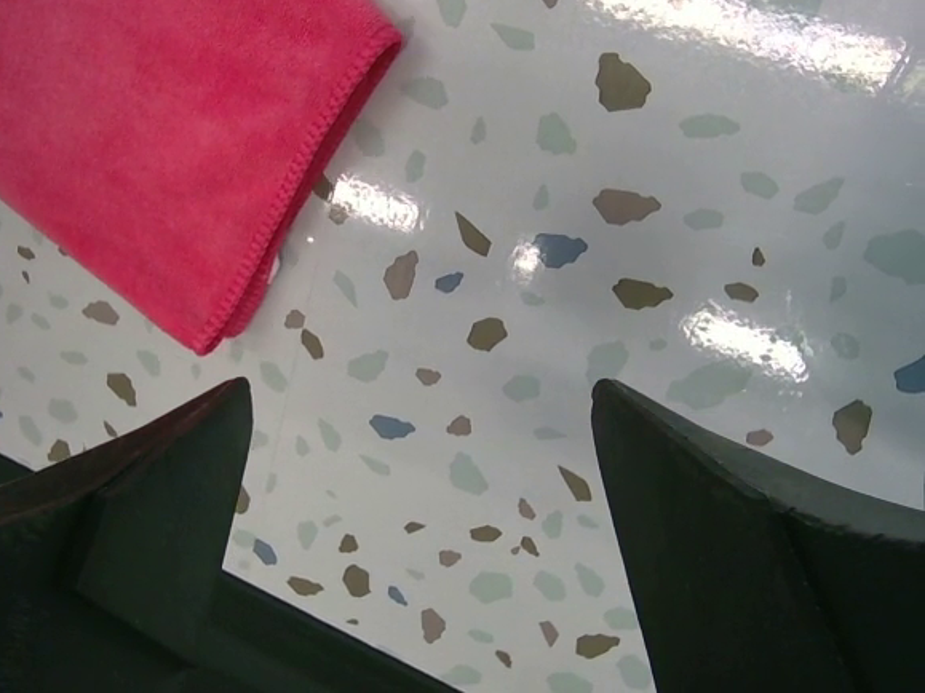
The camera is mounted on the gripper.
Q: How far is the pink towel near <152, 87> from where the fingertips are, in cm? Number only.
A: 16.6
